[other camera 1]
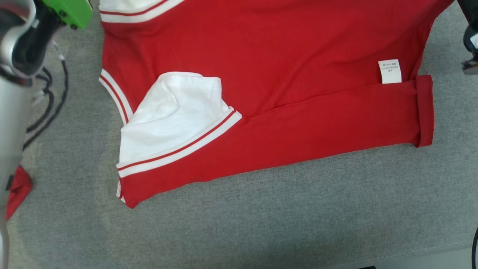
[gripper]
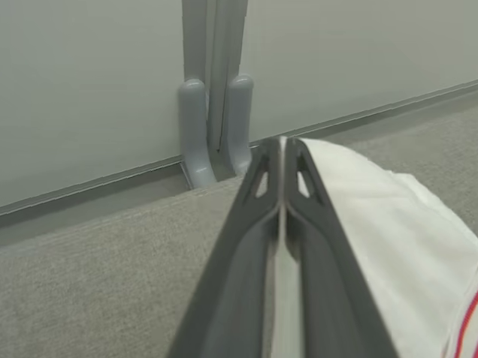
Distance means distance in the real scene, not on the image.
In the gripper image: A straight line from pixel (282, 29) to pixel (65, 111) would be 304 mm long.
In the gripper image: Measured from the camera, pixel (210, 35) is 466 mm away.
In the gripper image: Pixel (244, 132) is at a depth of 611 mm.
